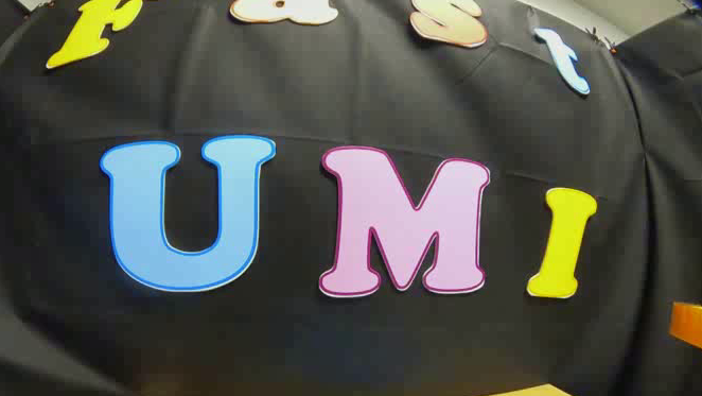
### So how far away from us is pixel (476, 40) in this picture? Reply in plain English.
It's roughly 30.4 inches from the lens.

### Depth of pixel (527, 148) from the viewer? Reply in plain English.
Estimated at 28.6 inches.

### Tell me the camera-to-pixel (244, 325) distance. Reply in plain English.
Somewhere near 23.1 inches.

